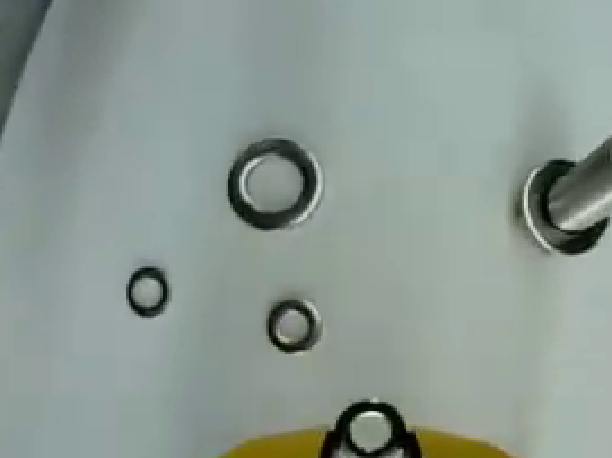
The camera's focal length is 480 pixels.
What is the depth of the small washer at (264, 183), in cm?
18.3
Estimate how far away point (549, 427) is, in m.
0.15
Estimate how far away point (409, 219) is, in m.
0.17
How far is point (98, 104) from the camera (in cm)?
18.4
